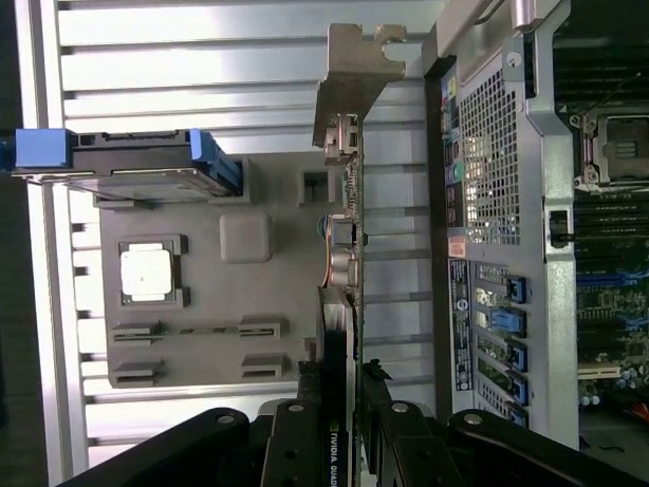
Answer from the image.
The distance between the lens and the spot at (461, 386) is 37 centimeters.
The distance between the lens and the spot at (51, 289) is 38 centimeters.
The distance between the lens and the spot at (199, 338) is 37 centimeters.
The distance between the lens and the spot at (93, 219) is 38 centimeters.
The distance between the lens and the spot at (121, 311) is 37 centimeters.
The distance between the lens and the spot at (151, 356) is 37 centimeters.
